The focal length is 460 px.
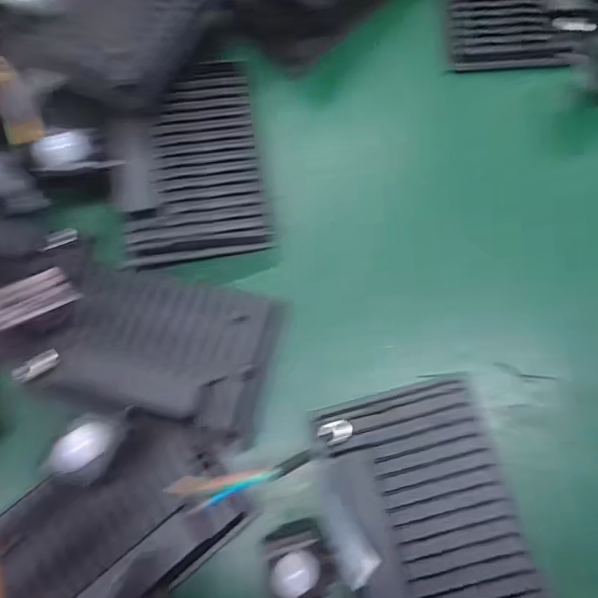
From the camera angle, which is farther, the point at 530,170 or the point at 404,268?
the point at 404,268

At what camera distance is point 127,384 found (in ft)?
1.122

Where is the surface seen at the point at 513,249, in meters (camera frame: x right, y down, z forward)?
(0.286, -0.066, 0.618)

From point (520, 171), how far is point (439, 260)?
16.2 centimetres

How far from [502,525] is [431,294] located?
1.381 feet

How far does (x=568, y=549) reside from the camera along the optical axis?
36.8 cm

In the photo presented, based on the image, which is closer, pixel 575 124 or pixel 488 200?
pixel 575 124

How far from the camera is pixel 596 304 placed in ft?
1.758

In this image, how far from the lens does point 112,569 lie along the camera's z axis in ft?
1.072

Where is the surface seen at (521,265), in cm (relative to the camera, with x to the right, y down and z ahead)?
(29.4, -4.4, 61.2)

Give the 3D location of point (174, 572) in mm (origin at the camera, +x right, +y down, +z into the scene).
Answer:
(-90, 197, 333)

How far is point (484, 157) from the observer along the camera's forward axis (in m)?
0.616

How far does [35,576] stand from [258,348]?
0.224 metres

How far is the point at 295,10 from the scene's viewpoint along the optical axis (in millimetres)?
441

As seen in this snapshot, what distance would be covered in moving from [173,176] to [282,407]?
17.47 inches

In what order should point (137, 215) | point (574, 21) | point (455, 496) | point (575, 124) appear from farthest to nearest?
point (575, 124)
point (574, 21)
point (137, 215)
point (455, 496)

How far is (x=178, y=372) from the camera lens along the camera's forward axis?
1.130ft

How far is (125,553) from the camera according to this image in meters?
0.333

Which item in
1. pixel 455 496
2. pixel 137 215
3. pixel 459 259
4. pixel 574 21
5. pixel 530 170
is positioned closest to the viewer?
pixel 455 496

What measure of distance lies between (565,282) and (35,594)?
0.609m

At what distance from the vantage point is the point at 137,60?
1.212ft

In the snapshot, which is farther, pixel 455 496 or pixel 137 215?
pixel 137 215

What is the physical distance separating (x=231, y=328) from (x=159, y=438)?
0.099m
